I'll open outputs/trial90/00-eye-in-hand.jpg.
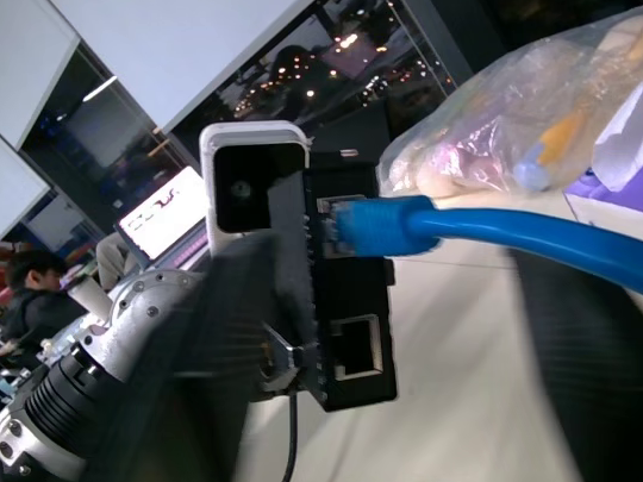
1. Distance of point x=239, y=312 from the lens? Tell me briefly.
Looks like 8.5 centimetres.
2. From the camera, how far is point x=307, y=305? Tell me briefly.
Around 12.8 centimetres.
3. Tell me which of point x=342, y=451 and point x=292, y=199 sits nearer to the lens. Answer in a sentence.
The closer one is point x=292, y=199.
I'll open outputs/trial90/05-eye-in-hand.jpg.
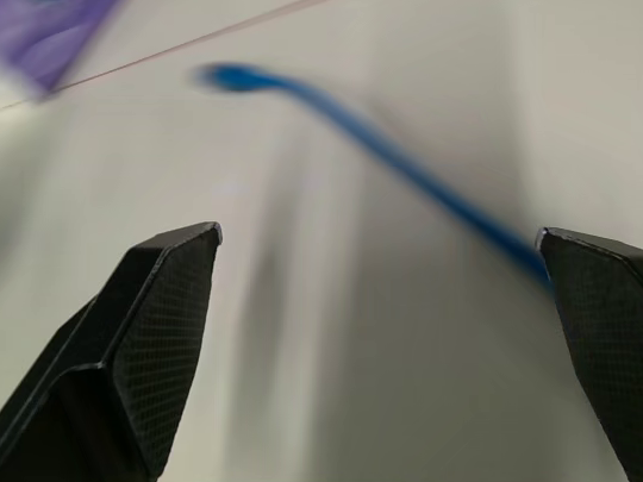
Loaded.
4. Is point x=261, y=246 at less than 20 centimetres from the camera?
yes
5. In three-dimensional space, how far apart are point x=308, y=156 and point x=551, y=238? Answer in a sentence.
I'd say 9.9 centimetres.
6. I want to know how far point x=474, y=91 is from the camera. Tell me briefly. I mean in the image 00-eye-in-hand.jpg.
About 64.5 centimetres.
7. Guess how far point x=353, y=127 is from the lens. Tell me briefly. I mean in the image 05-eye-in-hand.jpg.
About 17.3 centimetres from the camera.
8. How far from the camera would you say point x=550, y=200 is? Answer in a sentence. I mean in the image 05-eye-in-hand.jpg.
The depth is 12.9 centimetres.
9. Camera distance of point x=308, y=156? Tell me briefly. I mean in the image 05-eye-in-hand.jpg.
About 17.6 centimetres.
